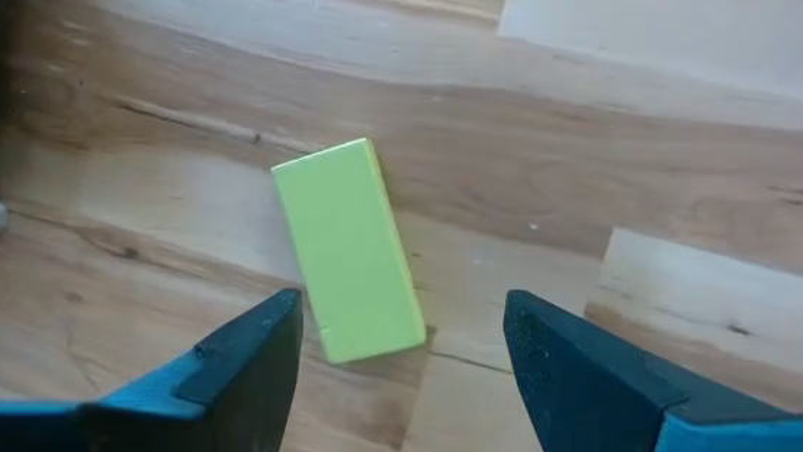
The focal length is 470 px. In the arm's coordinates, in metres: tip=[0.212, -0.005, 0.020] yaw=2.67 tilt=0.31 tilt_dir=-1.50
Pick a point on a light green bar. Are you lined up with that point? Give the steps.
Light green bar: pixel (347, 250)
Going straight down, the gripper lands at: (420, 287)
Error right in the image ≈ -0.020 m
Error up in the image ≈ 0.011 m
Image right, in the arm's axes = (cos(yaw), sin(yaw)) = (cos(2.67), sin(2.67)) = (-0.891, 0.454)
Image up, in the arm's axes = (-sin(yaw), cos(yaw)) = (-0.454, -0.891)
Move = error right × image right + error up × image up = -0.020 × (-0.891, 0.454) + 0.011 × (-0.454, -0.891) = (0.013, -0.019) m
Target = tip + move = (0.212, -0.005) + (0.013, -0.019) = (0.225, -0.024) m
Length of the move = √(0.013² + (-0.019)²) = 0.023 m
Lined up (within 0.02 m)? 0.023 ≥ 0.02, so no
